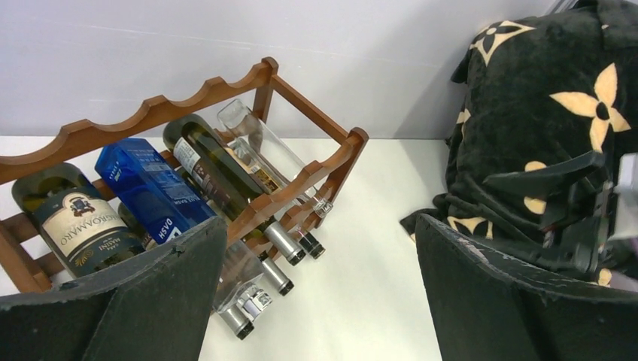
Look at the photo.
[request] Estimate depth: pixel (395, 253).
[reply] 71 cm
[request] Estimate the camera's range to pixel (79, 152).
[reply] 37 cm
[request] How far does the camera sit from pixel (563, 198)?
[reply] 37 cm
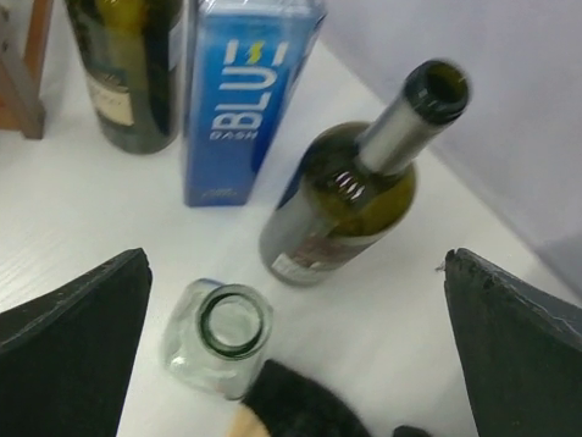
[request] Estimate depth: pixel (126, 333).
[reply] 13 cm
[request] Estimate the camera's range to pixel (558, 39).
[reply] 40 cm
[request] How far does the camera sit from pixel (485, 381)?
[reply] 12 cm
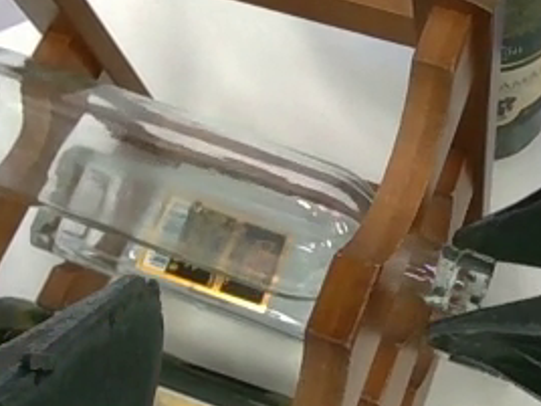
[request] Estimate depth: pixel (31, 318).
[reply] 48 cm
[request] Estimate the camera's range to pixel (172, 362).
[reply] 47 cm
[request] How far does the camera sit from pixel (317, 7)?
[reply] 32 cm
